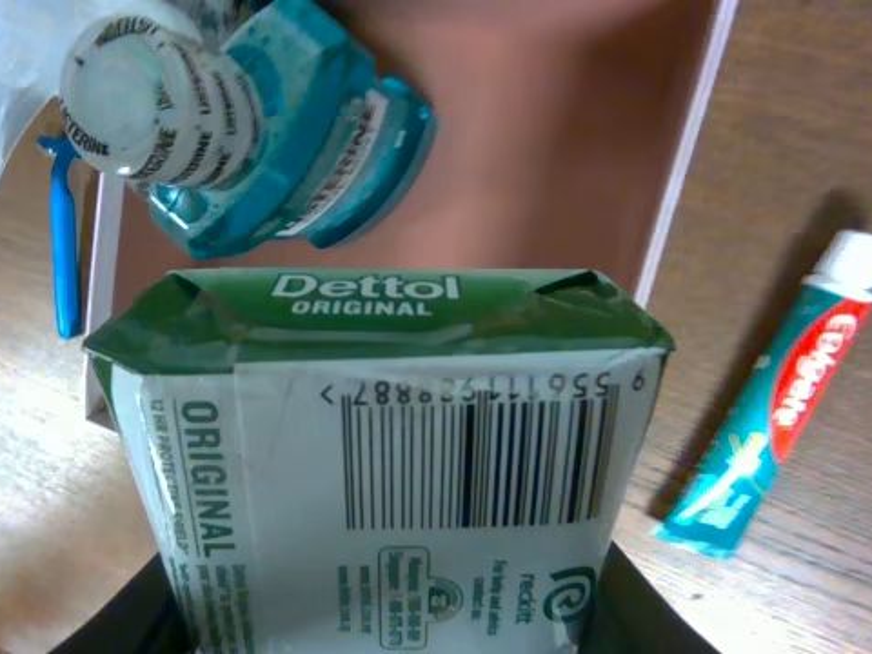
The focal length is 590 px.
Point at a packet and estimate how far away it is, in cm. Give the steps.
Pixel: (384, 418)
Edges: (129, 461), (633, 461)
Size in the image = 633 - 129 = 504 px
Real size ≈ 4.9 cm
Depth = focal length * real size / size in the image = 590 * 4.9 / 504 = 5.7 cm
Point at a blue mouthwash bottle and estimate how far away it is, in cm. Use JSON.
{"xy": [258, 133], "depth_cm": 14.3}
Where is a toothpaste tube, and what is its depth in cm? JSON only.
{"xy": [754, 442], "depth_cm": 23.4}
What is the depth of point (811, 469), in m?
0.24
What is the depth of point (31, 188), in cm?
34.6
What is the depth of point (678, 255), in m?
0.25
